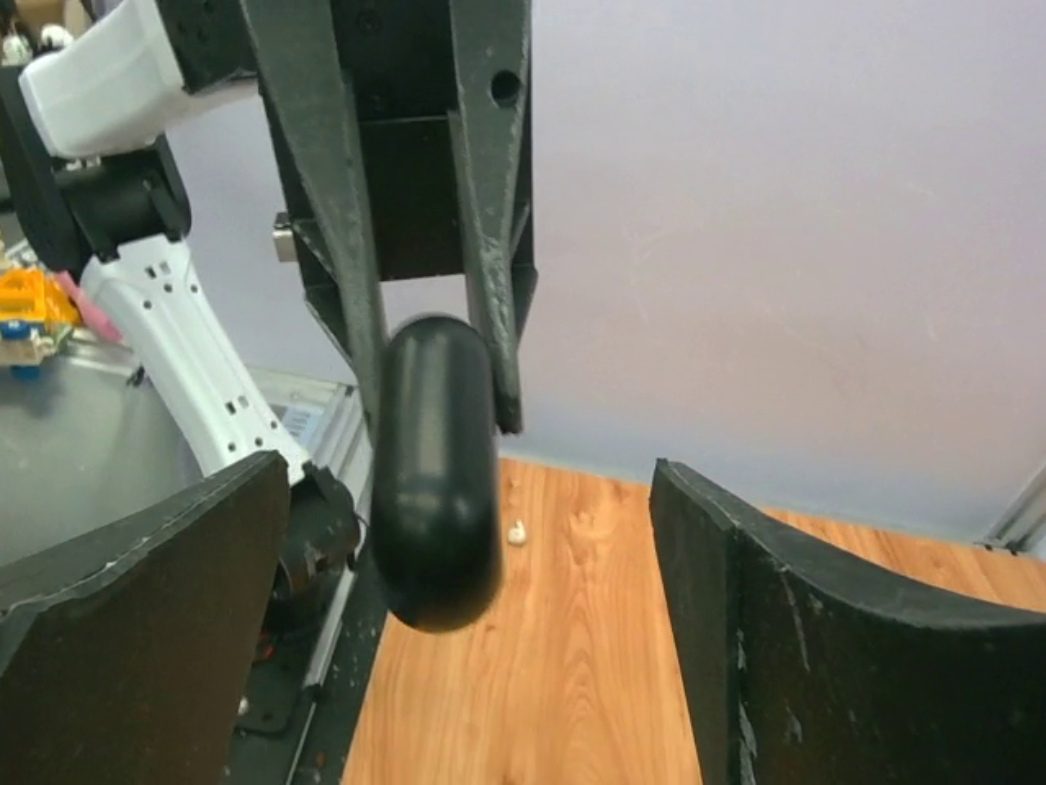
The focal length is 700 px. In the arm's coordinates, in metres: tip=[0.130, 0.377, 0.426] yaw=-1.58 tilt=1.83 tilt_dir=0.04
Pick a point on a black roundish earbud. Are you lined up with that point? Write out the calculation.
Black roundish earbud: at (437, 532)
Spot straight below the gripper: (466, 473)
Gap right in the image ≈ -0.006 m
Gap up in the image ≈ -0.033 m
Image right, in the arm's axes = (cos(yaw), sin(yaw)) = (cos(-1.58), sin(-1.58)) = (-0.009, -1.000)
Image up, in the arm's axes = (-sin(yaw), cos(yaw)) = (1.000, -0.009)
Move = gap right · image right + gap up · image up = -0.006 · (-0.009, -1.000) + (-0.033) · (1.000, -0.009) = (-0.033, 0.006) m
Goal = tip + move = (0.130, 0.377) + (-0.033, 0.006) = (0.097, 0.383) m
Length of the move = √((-0.033)² + 0.006²) = 0.034 m
Lined up (within 0.02 m)? 0.034 ≥ 0.02, so no
